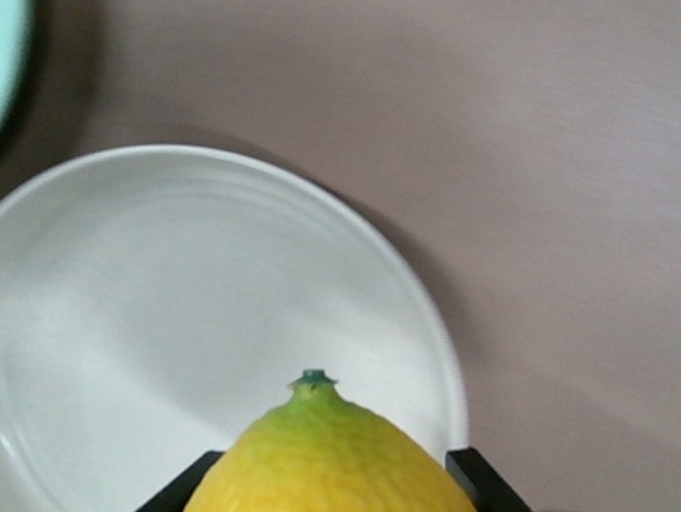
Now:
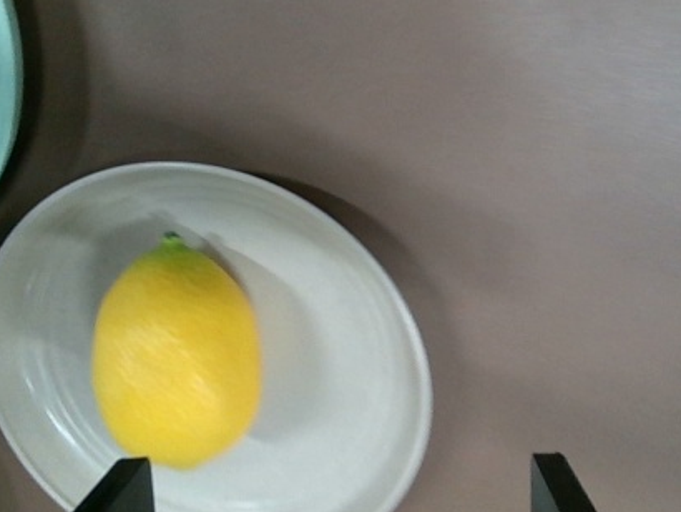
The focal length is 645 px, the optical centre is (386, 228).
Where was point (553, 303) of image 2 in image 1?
[529, 313]
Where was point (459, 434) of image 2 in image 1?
hidden
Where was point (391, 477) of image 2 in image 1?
hidden
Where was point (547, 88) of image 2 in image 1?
[526, 84]
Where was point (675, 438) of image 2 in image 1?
[656, 467]
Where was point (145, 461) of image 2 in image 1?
on the gripper
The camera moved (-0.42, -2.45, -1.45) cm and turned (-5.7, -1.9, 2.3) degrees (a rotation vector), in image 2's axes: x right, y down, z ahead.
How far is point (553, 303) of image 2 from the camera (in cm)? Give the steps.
Same point in image 1: (529, 313)
Lens distortion: small
Without the rotation = (529, 313) rotated by (5.7, 1.9, -2.3) degrees = (552, 243)
Parallax in y = 243 - 303 = -60 px
Pixels from centre = 243 - 228 = 15 px
Depth = (focal length * move down - pixels from centre * move ahead) / parallax = (645 * (-2.45) - 15 * (-1.45)) / (-60) = (-1580.25 - (-21.75)) / (-60) = -1558.5 / (-60) = 26.0 cm
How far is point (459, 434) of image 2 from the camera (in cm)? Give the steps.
Same point in image 1: hidden, so can't triangulate
Depth ≈ 28.7 cm
